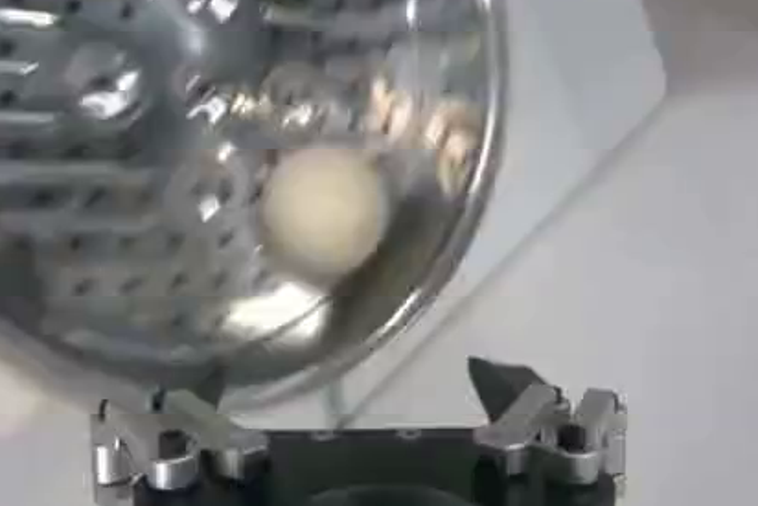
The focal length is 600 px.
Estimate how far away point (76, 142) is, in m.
0.29
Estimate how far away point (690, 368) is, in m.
0.43
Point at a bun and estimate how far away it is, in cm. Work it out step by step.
Position in the image: (322, 212)
Opposite edges: (291, 271), (359, 149)
Size in the image = sqrt((359 - 291)^2 + (271 - 149)^2) = 140 px
Physical size ≈ 7.8 cm
Distance = focal length * physical size / size in the image = 600 * 7.8 / 140 = 33.4 cm
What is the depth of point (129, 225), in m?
0.31
